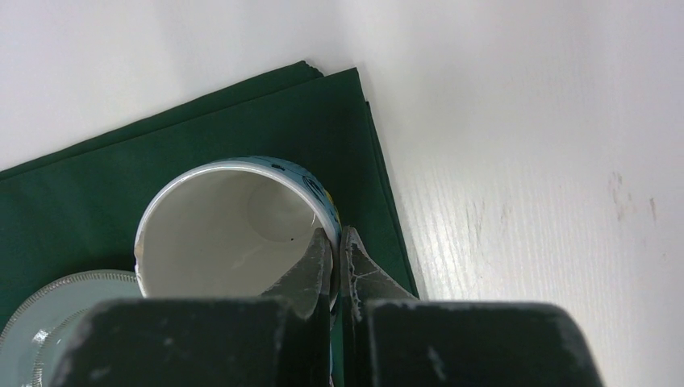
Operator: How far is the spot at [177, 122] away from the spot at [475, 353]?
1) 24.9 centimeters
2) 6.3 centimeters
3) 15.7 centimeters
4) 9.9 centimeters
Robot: 1
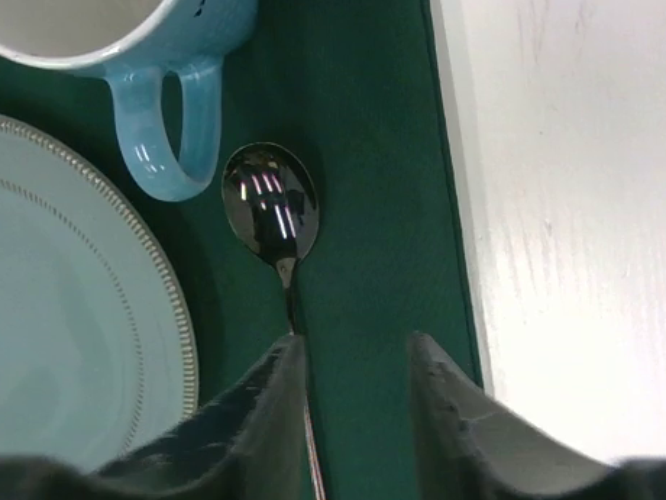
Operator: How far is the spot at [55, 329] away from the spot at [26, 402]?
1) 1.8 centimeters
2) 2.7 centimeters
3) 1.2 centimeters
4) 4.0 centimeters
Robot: 4
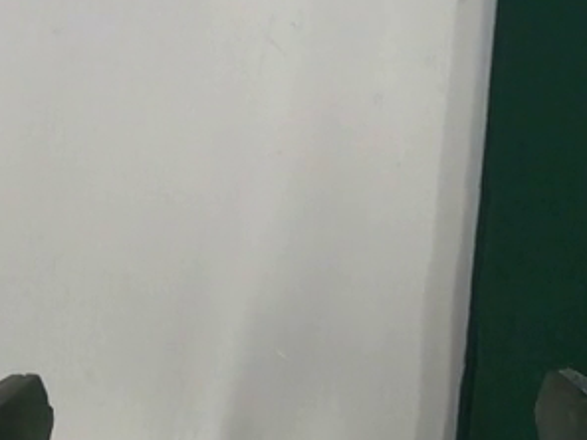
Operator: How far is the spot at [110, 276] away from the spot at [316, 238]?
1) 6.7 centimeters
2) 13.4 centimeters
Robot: 1
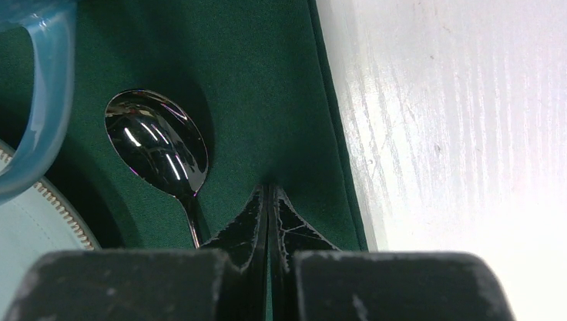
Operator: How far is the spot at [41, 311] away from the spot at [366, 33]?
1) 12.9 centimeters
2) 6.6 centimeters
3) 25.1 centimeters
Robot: 1
